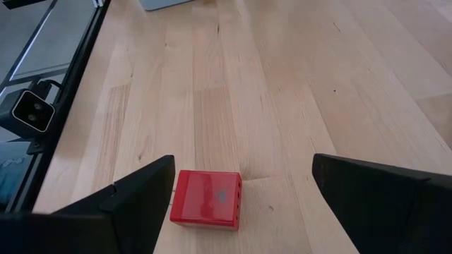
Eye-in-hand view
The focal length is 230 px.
From the wrist cam's point of view, where is the red plug block at [207, 195] relative to the gripper's aim, horizontally and vertically (millimetres)? Roughly is fine.
left by 26 mm, then down by 66 mm

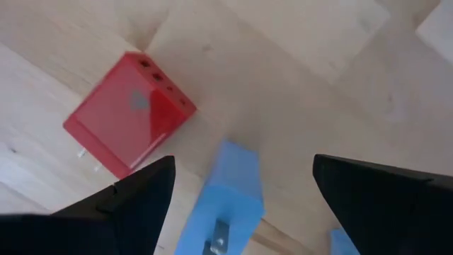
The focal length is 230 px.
From the wrist cam's point of view, where is the blue block at [230, 202] relative to the gripper's aim, horizontally and vertically (millimetres)? Roughly is fine.
left by 9 mm, then down by 8 mm

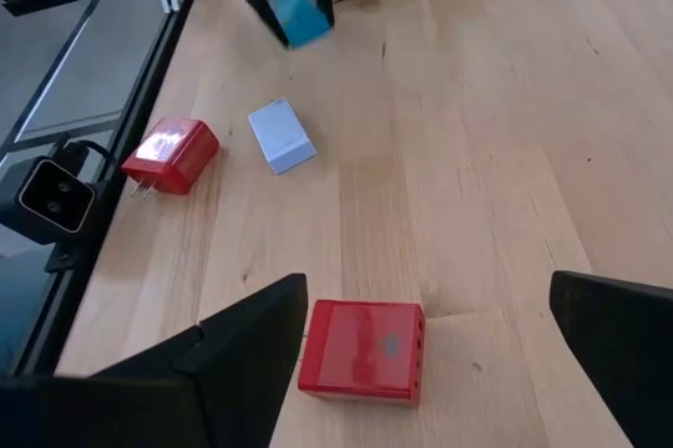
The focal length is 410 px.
From the wrist cam's point of view, where is the red plug-like block at [363, 354] relative to the gripper's aim, horizontally and vertically (millimetres)? Roughly is fine.
left by 27 mm, then down by 69 mm

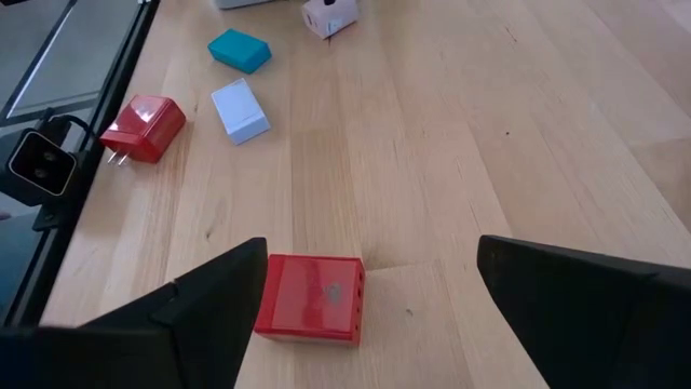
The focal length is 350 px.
From the wrist cam's point of view, where is the red plug-like block at [310, 311] relative to the gripper's aim, horizontally and vertically (millimetres)? Roughly is fine.
left by 29 mm, then down by 69 mm

